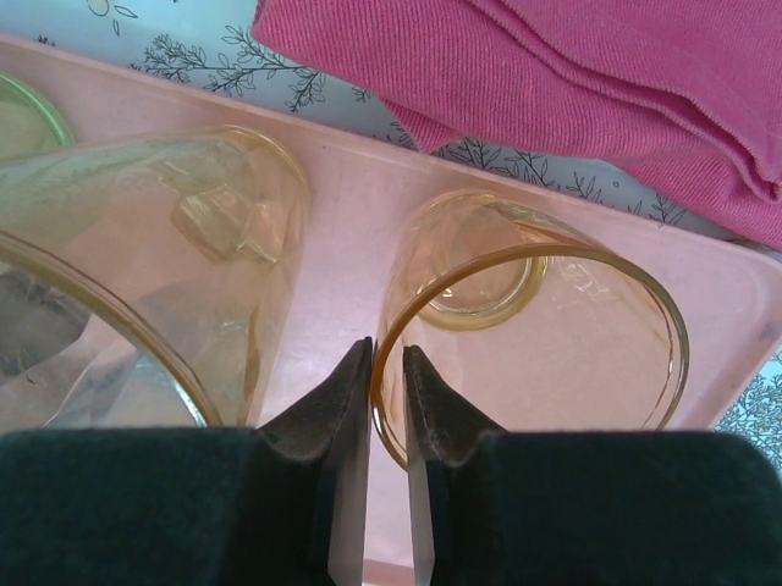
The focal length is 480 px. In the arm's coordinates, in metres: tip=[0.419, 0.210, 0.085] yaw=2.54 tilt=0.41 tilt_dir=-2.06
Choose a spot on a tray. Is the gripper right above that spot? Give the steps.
Tray: at (336, 208)
Where the gripper would land: (396, 272)
Error right in the image ≈ -0.025 m
Error up in the image ≈ 0.025 m
Image right, in the arm's axes = (cos(yaw), sin(yaw)) = (cos(2.54), sin(2.54)) = (-0.824, 0.566)
Image up, in the arm's axes = (-sin(yaw), cos(yaw)) = (-0.566, -0.824)
Move = error right × image right + error up × image up = -0.025 × (-0.824, 0.566) + 0.025 × (-0.566, -0.824) = (0.006, -0.035) m
Goal = tip + move = (0.419, 0.210) + (0.006, -0.035) = (0.425, 0.175) m
Distance to move = √(0.006² + (-0.035)²) = 0.036 m
Lined up (within 0.02 m)? 0.036 ≥ 0.02, so no
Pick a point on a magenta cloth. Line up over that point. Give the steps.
Magenta cloth: at (550, 86)
Where the gripper would land: (396, 272)
Error right in the image ≈ 0.048 m
Error up in the image ≈ 0.075 m
Image right, in the arm's axes = (cos(yaw), sin(yaw)) = (cos(2.54), sin(2.54)) = (-0.824, 0.566)
Image up, in the arm's axes = (-sin(yaw), cos(yaw)) = (-0.566, -0.824)
Move = error right × image right + error up × image up = 0.048 × (-0.824, 0.566) + 0.075 × (-0.566, -0.824) = (-0.082, -0.035) m
Goal = tip + move = (0.419, 0.210) + (-0.082, -0.035) = (0.337, 0.175) m
Distance to move = √((-0.082)² + (-0.035)²) = 0.089 m
Already lined up (within 0.02 m)? 0.089 ≥ 0.02, so no
